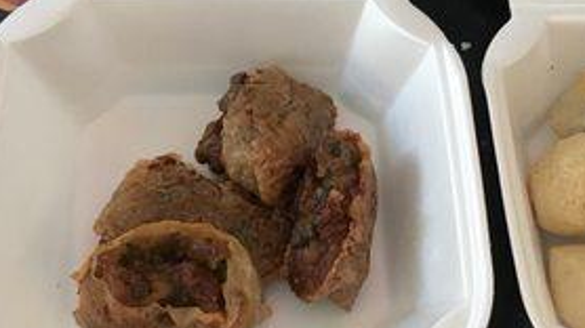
what length is the fried dumpling at (194, 207)

About 48 mm.

The fried dumpling at (194, 207) — depth?

About 398 mm.

